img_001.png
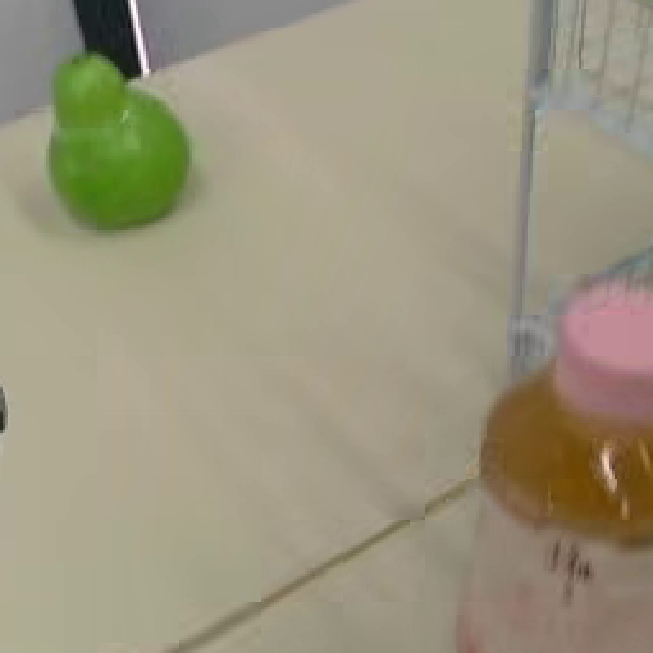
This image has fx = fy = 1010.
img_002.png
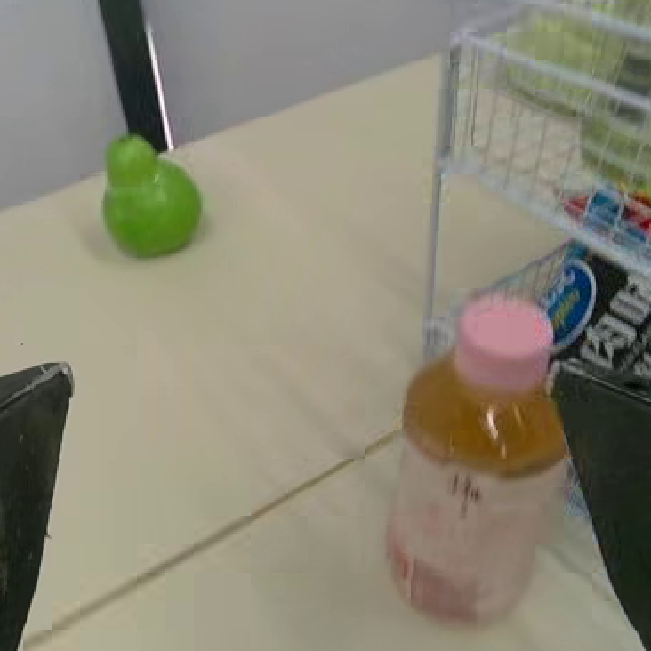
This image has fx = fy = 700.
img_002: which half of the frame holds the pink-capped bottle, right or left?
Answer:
right
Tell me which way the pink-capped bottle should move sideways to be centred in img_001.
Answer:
left
